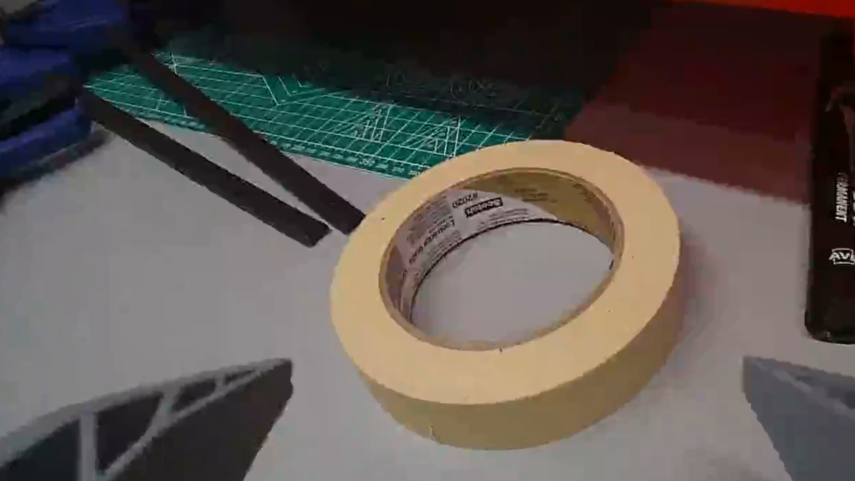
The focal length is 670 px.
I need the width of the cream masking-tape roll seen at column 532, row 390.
The estimated width of the cream masking-tape roll seen at column 532, row 390 is 10.9 cm.
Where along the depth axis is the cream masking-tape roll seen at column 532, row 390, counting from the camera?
The depth at the cream masking-tape roll seen at column 532, row 390 is 17.6 cm.
